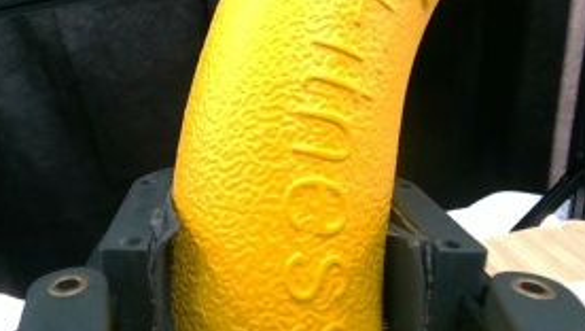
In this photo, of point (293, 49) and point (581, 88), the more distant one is point (581, 88).
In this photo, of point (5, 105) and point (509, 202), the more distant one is point (509, 202).
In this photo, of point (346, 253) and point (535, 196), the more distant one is point (535, 196).
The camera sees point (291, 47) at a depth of 8 cm.
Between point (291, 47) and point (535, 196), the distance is 165 cm.
